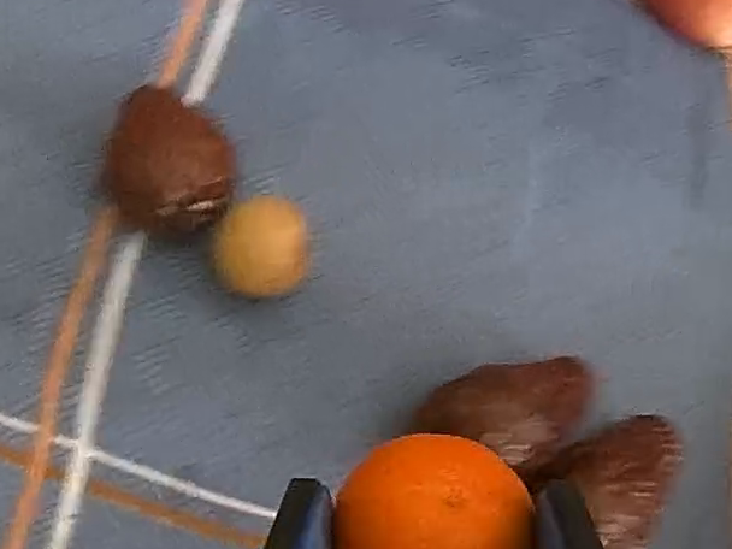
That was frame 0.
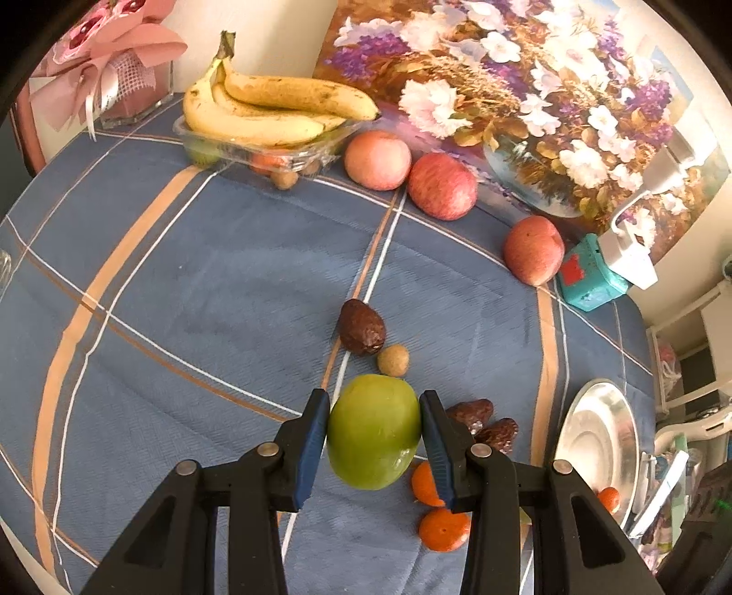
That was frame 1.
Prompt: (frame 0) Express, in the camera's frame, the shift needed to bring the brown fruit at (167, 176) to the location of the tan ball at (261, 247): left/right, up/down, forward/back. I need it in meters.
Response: right: 0.022 meters; down: 0.016 meters; forward: 0.007 meters

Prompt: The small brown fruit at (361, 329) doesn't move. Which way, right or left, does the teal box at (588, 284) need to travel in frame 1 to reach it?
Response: left

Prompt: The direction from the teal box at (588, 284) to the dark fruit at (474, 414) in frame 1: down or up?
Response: down

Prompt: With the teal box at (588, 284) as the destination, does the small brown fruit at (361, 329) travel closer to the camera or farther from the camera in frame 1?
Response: farther

